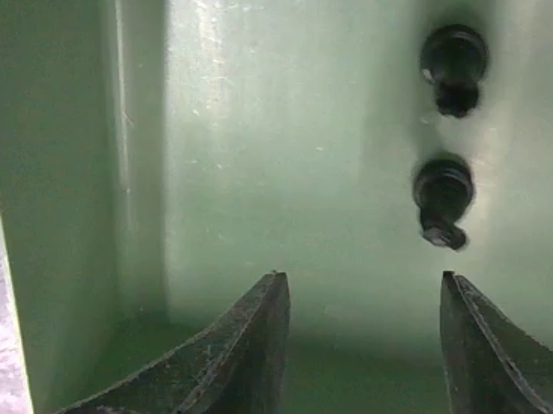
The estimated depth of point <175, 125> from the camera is 7.6 inches.
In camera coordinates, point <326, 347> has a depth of 9.0 inches.
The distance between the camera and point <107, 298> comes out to 8.6 inches.
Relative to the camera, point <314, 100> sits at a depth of 7.1 inches.
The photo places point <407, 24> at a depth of 6.4 inches.
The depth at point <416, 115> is 6.9 inches.
